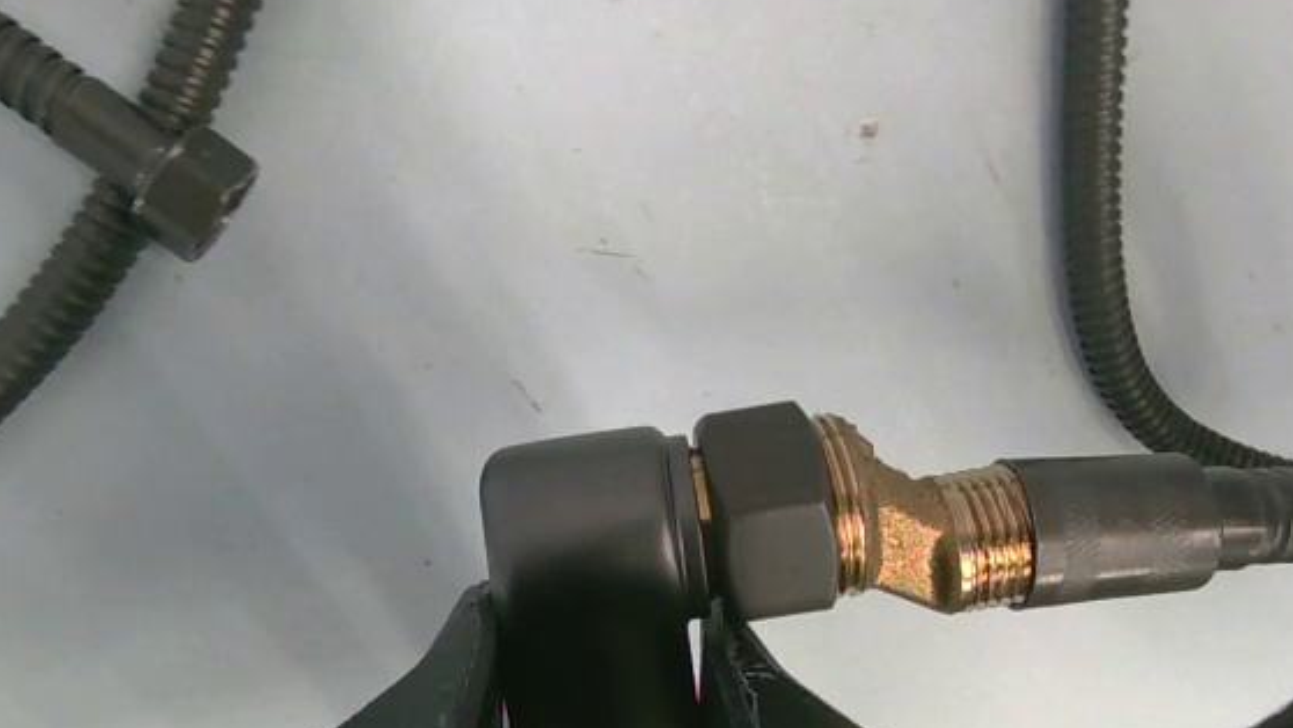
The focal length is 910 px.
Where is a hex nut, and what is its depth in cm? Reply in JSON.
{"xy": [775, 552], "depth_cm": 11.3}
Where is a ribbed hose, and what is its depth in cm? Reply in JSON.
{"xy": [100, 244], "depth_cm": 17.7}
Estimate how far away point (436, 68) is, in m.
0.194
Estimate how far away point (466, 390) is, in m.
0.216
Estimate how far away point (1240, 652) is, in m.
0.300
